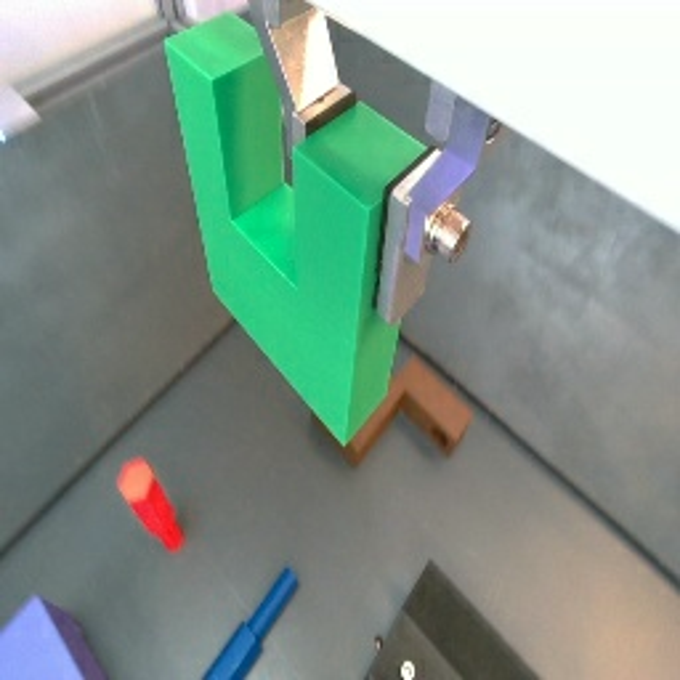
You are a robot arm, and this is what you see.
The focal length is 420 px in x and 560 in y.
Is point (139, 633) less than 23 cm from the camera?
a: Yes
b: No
b
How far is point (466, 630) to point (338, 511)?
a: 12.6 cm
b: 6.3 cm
a
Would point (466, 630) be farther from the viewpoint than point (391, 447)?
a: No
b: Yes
a
